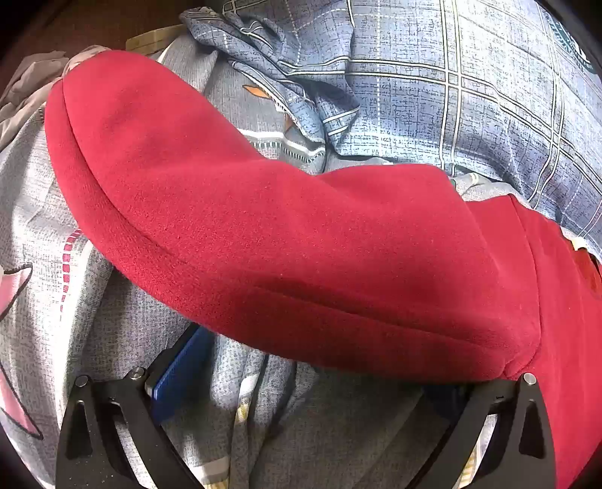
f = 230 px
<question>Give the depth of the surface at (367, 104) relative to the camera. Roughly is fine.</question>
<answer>Roughly 19 cm</answer>
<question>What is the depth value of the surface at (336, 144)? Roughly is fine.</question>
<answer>Roughly 21 cm</answer>
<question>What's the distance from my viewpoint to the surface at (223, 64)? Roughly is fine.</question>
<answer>Roughly 16 cm</answer>
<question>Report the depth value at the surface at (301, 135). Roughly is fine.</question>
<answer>Roughly 19 cm</answer>
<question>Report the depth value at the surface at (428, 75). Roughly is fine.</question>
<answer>Roughly 15 cm</answer>
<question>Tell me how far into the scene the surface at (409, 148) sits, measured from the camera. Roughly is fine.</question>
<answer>Roughly 19 cm</answer>
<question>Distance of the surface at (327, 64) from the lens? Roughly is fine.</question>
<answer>Roughly 16 cm</answer>
